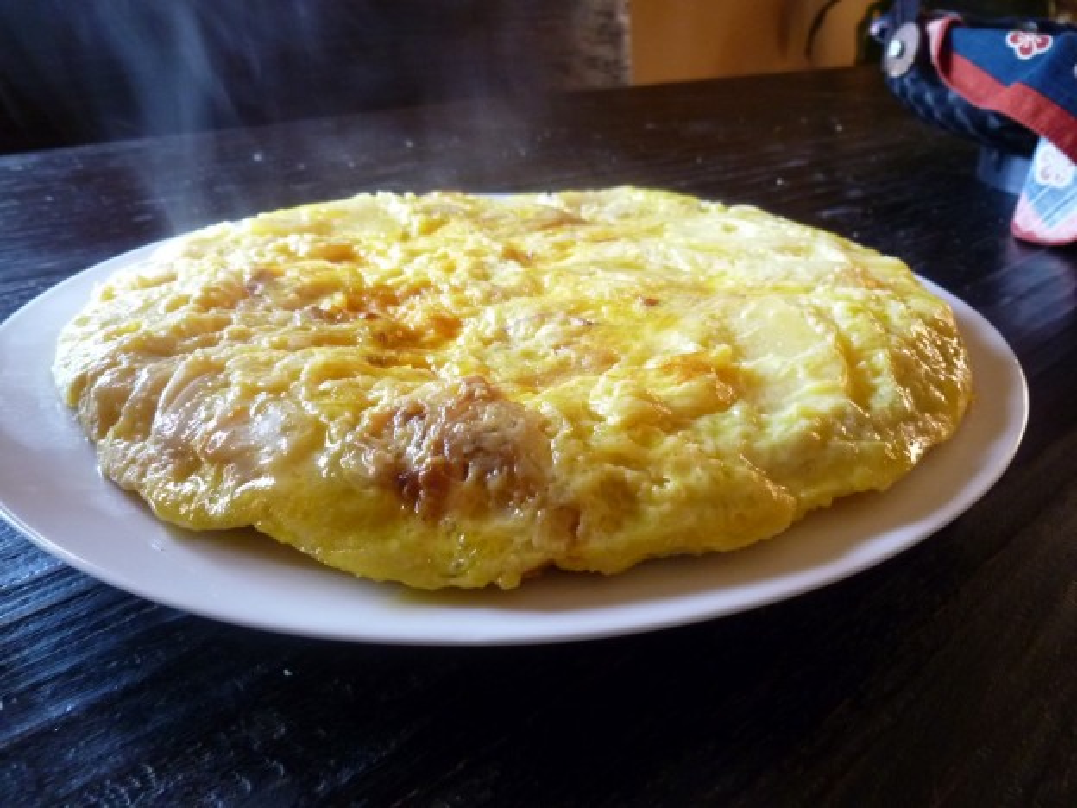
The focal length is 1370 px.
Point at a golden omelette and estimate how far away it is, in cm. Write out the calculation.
Position in the image: (510, 382)
Edges: (61, 382), (965, 375)
Size in pixels = sqrt((965 - 61)**2 + (382 - 375)**2) = 904 px
True size ~ 23.5 cm
Depth = focal length * true size / size in pixels = 1370 * 23.5 / 904 = 35.6 cm
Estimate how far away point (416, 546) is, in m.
0.311
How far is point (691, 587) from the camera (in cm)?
31.1
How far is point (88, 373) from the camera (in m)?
0.360
